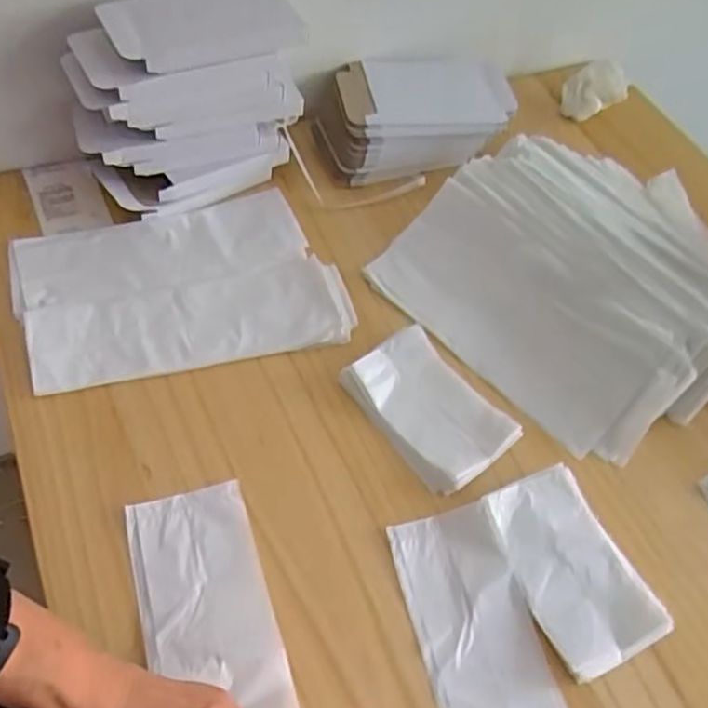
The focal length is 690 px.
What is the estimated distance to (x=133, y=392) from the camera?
528mm

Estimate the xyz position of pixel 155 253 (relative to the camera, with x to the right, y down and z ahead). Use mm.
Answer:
(-176, -89, 602)

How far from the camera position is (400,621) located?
1.501ft

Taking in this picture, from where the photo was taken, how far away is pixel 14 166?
24.83 inches

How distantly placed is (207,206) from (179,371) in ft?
0.581

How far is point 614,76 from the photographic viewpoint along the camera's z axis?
74.5 cm

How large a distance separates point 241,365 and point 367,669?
24.4cm

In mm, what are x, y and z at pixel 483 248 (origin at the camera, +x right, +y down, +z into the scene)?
(114, -93, 608)

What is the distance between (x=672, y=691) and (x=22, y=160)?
26.62 inches

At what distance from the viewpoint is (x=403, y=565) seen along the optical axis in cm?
47.9

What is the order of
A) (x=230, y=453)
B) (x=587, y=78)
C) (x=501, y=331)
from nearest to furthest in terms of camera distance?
1. (x=230, y=453)
2. (x=501, y=331)
3. (x=587, y=78)

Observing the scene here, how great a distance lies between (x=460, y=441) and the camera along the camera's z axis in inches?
20.57

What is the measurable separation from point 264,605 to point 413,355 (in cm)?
22.6

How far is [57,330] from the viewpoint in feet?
1.778

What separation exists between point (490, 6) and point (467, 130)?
11.6 centimetres

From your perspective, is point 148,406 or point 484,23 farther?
point 484,23

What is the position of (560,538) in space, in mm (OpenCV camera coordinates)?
(146, 130, 493)

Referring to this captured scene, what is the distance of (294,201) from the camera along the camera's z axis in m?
0.662

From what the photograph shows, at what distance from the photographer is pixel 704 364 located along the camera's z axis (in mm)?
533

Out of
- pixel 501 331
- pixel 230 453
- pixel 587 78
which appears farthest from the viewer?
pixel 587 78

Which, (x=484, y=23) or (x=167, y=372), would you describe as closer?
(x=167, y=372)

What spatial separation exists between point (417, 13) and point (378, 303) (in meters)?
0.267

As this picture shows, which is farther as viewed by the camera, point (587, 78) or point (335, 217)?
point (587, 78)
